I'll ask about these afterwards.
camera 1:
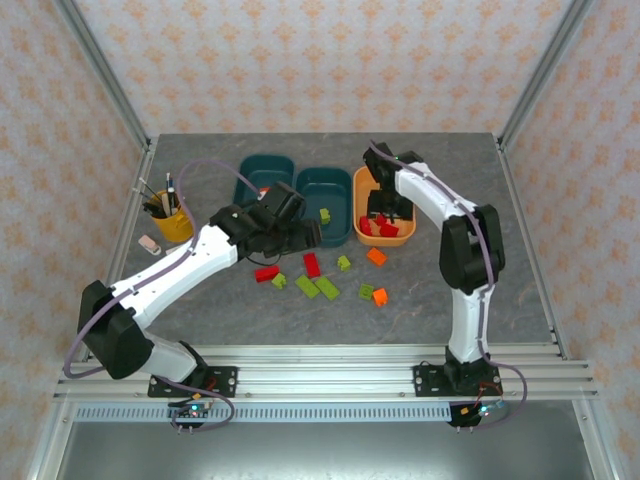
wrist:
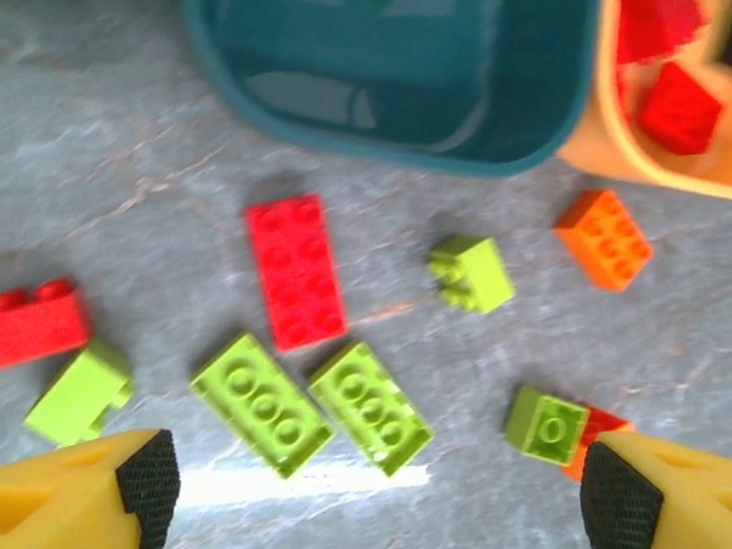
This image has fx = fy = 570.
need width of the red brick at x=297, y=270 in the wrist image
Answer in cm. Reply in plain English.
I'd say 3.3cm.
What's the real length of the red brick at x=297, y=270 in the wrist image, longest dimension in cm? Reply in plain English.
close to 6.3cm
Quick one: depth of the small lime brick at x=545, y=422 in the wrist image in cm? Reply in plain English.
Maybe 29.0cm.
